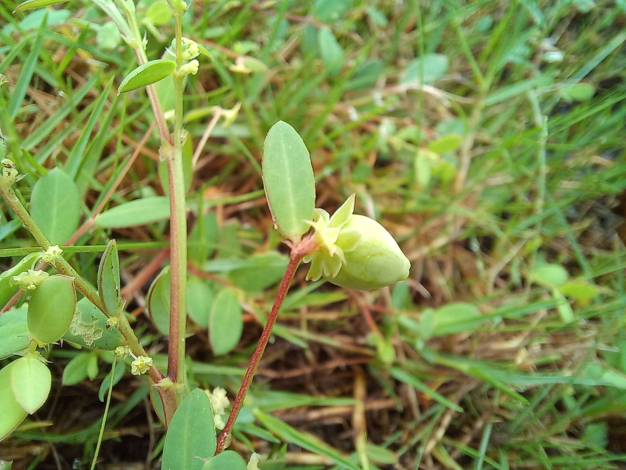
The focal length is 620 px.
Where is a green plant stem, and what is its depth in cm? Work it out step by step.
Location: (179, 225)
Opposite edges: (176, 382), (179, 9)
Apparent span = √((179 − 176)² + (382 − 9)²) = 373 px
True span ≈ 4.3 cm
Depth = focal length × true span ÷ apparent span = 620 × 4.3 ÷ 373 = 7.1 cm
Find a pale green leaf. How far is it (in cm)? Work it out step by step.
Location: (288, 180)
Opposite edges: (280, 121), (296, 240)
Apparent span = √((296 − 280)² + (240 − 121)²) = 120 px
True span ≈ 1.3 cm
Depth = focal length × true span ÷ apparent span = 620 × 1.3 ÷ 120 = 6.7 cm
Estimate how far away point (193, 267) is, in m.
0.09
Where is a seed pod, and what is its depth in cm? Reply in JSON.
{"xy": [369, 256], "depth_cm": 6.2}
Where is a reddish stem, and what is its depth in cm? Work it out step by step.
Location: (264, 337)
Opposite edges: (215, 454), (307, 238)
Apparent span = √((307 − 215)² + (454 − 238)²) = 235 px
True span ≈ 2.5 cm
Depth = focal length × true span ÷ apparent span = 620 × 2.5 ÷ 235 = 6.6 cm
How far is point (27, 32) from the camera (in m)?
0.09
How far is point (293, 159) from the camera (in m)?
0.07
